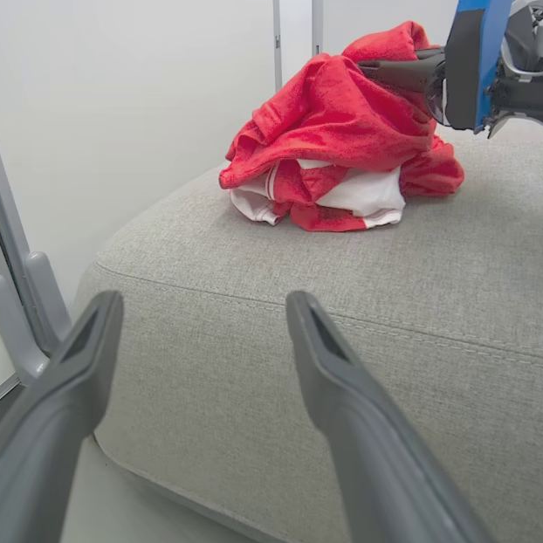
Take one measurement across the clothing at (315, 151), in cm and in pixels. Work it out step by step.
Real size: about 16.5 cm
Edges: (220, 184), (428, 113)
Apparent size = sqrt((428 - 220)^2 + (184 - 113)^2) = 220 px
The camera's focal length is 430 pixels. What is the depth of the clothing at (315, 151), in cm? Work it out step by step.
Distance from the camera = focal length * real size / apparent size = 430 * 16.5 / 220 = 32.2 cm
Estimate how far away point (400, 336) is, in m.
0.256
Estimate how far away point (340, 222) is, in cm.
32.6
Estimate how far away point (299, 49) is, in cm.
130.4
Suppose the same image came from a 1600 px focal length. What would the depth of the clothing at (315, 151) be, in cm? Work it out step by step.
Distance from the camera = focal length * real size / apparent size = 1600 * 16.5 / 220 = 120.0 cm
